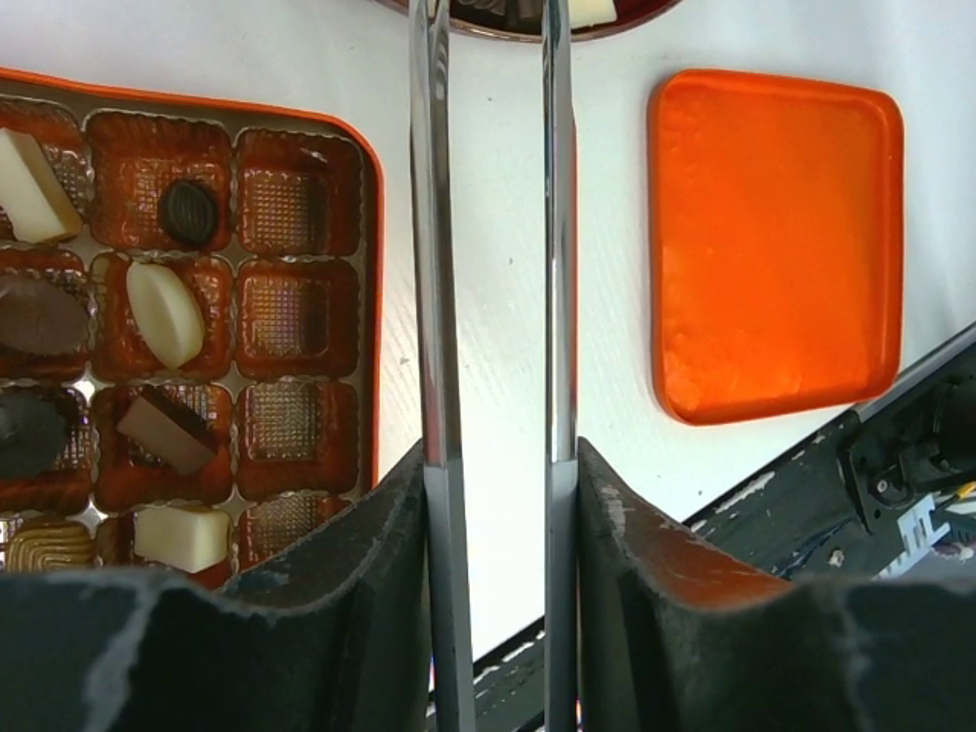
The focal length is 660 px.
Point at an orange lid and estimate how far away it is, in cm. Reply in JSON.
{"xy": [773, 145], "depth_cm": 37.3}
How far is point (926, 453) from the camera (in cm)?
43.1
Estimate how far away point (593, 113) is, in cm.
32.6
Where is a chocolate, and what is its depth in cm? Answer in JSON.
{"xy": [19, 423], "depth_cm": 21.5}
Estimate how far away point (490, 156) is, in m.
0.31
